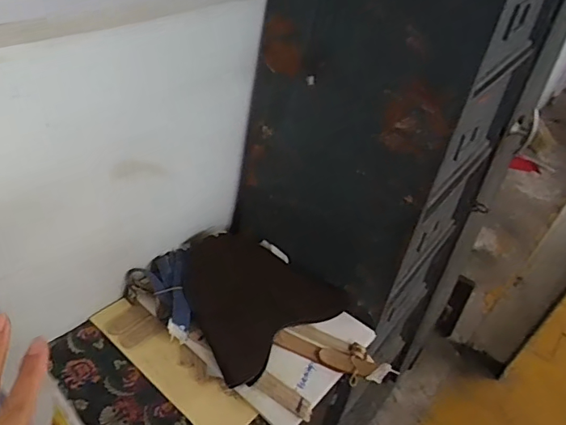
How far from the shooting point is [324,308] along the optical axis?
85.2cm

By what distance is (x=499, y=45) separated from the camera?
2.330 feet

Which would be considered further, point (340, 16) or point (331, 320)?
point (331, 320)

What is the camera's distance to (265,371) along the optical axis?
73.5cm

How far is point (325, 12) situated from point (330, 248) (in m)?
0.385

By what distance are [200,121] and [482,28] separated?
39.0 cm

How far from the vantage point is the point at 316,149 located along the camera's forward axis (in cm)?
77.0

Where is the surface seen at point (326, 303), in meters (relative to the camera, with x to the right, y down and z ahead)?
(0.072, 0.157, 0.861)

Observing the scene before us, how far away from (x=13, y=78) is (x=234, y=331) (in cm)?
48.1

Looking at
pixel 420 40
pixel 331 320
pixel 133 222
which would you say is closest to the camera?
pixel 420 40

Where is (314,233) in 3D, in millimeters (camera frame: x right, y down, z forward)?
(51, 36, 855)

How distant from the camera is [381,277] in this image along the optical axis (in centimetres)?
82.2

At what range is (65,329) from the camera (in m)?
0.676

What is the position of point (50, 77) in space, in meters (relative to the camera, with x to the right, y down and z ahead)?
(-0.295, -0.172, 0.578)

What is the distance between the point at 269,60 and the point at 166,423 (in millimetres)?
551

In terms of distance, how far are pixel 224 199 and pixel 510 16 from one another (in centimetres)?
52.4

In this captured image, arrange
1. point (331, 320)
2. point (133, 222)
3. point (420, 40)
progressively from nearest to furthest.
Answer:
point (420, 40) < point (133, 222) < point (331, 320)

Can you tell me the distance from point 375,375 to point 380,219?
9.18 inches

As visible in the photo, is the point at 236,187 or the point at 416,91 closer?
the point at 416,91

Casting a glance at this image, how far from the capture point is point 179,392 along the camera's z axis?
705mm

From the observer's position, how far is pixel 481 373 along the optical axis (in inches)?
76.21

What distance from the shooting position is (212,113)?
29.84 inches

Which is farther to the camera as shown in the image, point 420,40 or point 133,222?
point 133,222
